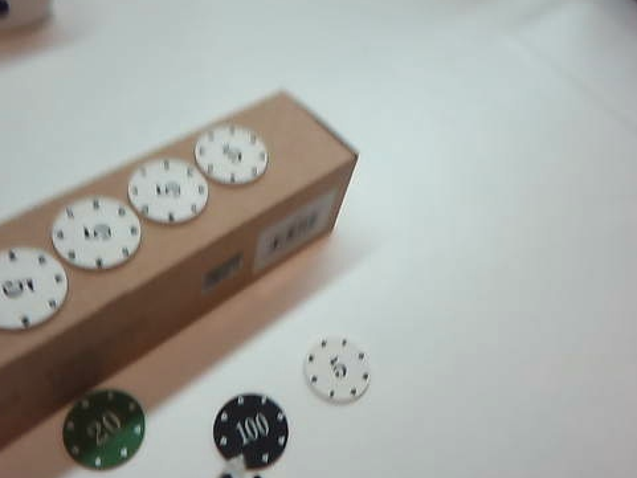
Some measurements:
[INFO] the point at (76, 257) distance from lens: 26.3 centimeters
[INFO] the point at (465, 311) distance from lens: 37.9 centimeters
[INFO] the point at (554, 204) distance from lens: 45.1 centimeters
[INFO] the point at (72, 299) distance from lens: 25.4 centimeters
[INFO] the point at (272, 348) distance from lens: 33.5 centimeters
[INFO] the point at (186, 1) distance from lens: 49.3 centimeters
